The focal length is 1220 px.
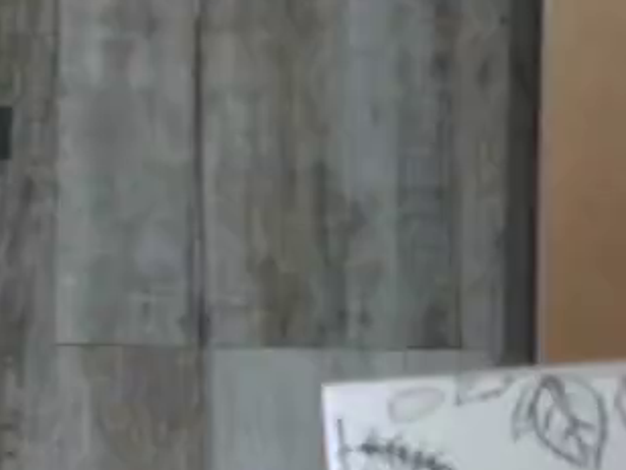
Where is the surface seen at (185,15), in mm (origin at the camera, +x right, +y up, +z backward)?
(-43, 73, -420)

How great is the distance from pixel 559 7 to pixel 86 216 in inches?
6.69

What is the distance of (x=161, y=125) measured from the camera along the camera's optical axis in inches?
16.34

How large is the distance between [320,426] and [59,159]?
0.409 feet

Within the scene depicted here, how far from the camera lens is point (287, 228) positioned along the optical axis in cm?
40.8

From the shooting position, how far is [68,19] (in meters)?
0.42

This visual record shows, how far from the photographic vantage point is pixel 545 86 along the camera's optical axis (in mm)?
337

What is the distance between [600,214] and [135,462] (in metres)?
0.17

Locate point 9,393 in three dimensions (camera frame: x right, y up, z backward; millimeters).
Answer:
(-101, -53, -405)

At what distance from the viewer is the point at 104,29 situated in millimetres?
421

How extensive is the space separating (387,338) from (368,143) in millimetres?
65

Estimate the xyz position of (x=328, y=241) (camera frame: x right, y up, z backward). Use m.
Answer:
(0.005, -0.002, -0.407)

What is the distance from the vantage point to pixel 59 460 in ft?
1.31

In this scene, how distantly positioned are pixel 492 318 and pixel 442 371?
2.4 centimetres

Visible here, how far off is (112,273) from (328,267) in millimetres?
72

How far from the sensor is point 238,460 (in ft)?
1.31

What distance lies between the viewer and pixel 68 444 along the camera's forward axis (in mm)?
401

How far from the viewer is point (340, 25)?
417 mm
